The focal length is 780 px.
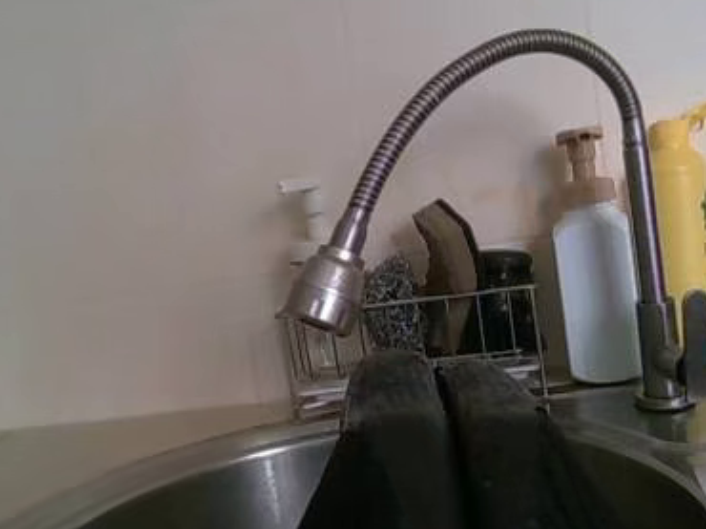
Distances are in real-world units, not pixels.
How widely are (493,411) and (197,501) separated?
19.30 inches

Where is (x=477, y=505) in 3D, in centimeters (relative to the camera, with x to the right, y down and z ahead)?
(1.1, 2.1, 6.5)

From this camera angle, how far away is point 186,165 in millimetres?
673

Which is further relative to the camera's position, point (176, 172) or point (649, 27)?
point (176, 172)

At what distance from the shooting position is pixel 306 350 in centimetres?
62.3

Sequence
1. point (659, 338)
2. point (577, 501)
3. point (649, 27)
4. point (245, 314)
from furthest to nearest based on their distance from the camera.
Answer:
point (245, 314)
point (649, 27)
point (659, 338)
point (577, 501)

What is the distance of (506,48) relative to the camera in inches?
17.96

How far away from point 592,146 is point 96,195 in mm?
423

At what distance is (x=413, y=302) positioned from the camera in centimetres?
57.1

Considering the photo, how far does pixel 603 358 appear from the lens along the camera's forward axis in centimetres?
55.5

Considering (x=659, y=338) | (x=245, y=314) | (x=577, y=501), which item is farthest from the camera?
(x=245, y=314)

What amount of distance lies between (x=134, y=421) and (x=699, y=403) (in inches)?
18.39

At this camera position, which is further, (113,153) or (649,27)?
(113,153)

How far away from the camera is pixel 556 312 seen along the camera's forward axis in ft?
1.92

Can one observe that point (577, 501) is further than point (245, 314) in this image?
No

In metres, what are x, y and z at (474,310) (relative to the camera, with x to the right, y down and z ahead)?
(0.089, 0.034, 0.569)

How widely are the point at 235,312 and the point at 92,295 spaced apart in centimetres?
13.6

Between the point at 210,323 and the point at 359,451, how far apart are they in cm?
62.3

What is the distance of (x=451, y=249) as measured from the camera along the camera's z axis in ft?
1.80

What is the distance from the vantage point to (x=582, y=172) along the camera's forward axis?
0.56 metres

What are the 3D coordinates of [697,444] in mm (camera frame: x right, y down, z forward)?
(203, 106, 443)

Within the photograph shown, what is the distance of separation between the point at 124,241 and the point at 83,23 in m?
0.19

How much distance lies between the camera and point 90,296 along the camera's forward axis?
2.314ft
